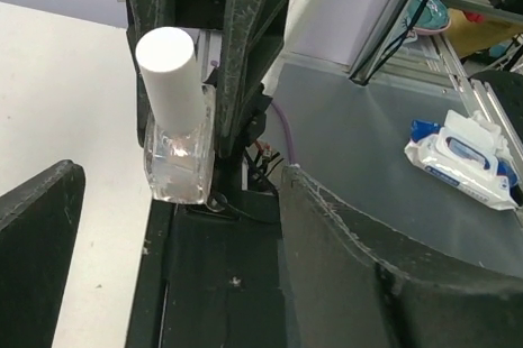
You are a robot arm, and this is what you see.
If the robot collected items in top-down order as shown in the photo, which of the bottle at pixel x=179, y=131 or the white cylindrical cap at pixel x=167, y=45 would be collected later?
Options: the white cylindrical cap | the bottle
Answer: the bottle
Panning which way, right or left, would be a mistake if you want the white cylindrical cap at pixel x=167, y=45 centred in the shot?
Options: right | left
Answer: right
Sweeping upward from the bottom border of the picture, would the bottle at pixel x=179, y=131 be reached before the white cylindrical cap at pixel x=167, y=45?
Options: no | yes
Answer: yes
